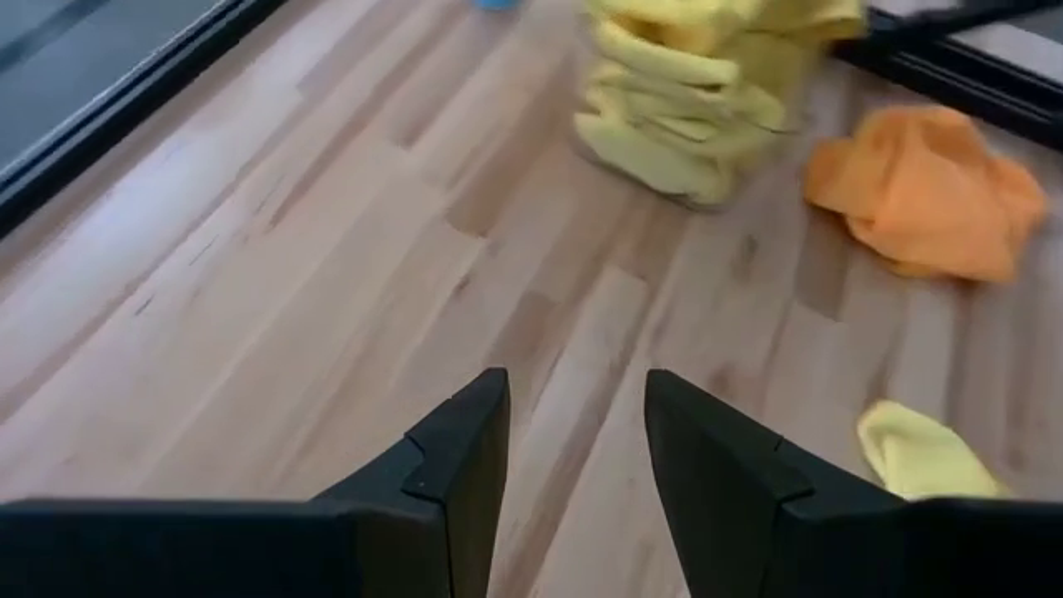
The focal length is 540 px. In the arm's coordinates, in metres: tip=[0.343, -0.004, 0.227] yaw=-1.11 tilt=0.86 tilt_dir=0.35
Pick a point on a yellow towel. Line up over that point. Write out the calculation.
Yellow towel: pixel (924, 462)
Spot straight below the gripper: (503, 530)
Offset right in the image ≈ 0.272 m
Offset up in the image ≈ 0.041 m
Image right, in the arm's axes = (cos(yaw), sin(yaw)) = (cos(-1.11), sin(-1.11)) = (0.445, -0.896)
Image up, in the arm's axes = (-sin(yaw), cos(yaw)) = (0.896, 0.445)
Move = offset right × image right + offset up × image up = 0.272 × (0.445, -0.896) + 0.041 × (0.896, 0.445) = (0.158, -0.225) m
Goal = tip + move = (0.343, -0.004) + (0.158, -0.225) = (0.501, -0.229) m
Distance to move = √(0.158² + (-0.225)²) = 0.275 m
Lined up before moving (within 0.02 m)? 0.275 ≥ 0.02, so no
